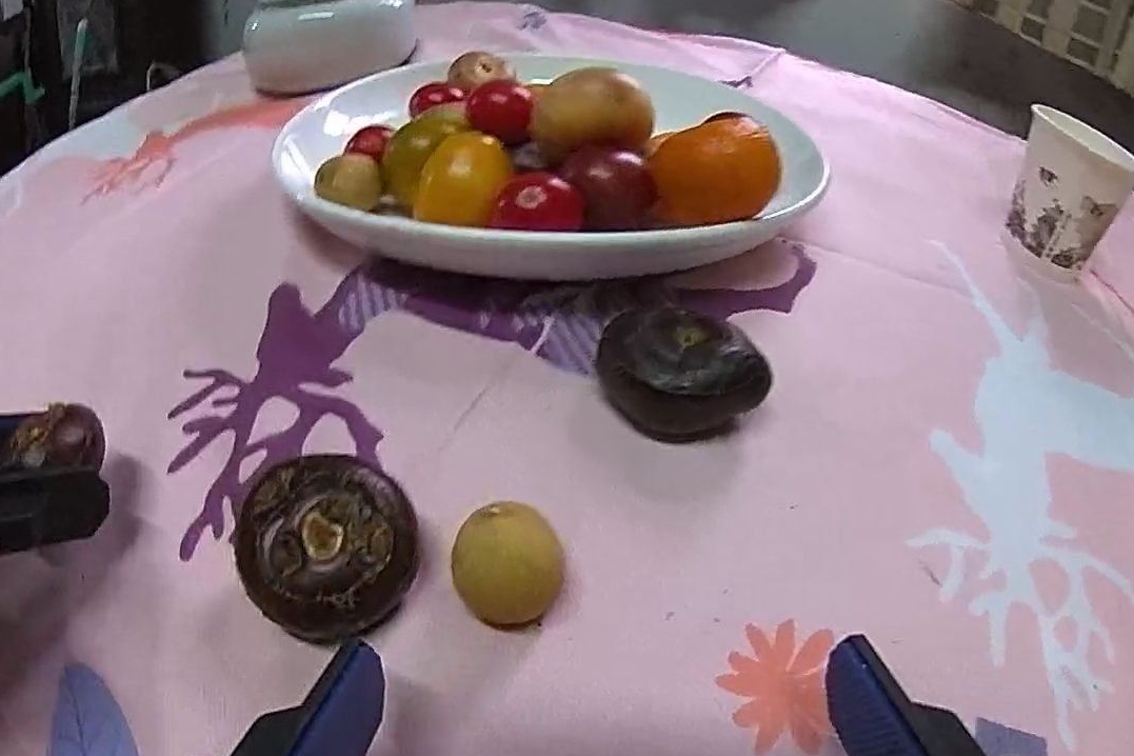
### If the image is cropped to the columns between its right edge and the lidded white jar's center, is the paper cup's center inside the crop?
yes

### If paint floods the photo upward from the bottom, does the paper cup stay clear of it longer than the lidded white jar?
no

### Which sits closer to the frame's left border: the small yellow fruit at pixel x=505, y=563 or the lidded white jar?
the lidded white jar

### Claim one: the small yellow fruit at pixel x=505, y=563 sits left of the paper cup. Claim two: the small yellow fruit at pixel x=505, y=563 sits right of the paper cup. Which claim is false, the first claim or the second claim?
the second claim

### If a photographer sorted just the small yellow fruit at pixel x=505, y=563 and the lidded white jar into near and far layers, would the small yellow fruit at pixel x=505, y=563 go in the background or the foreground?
the foreground

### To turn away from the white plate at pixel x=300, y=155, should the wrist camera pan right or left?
right

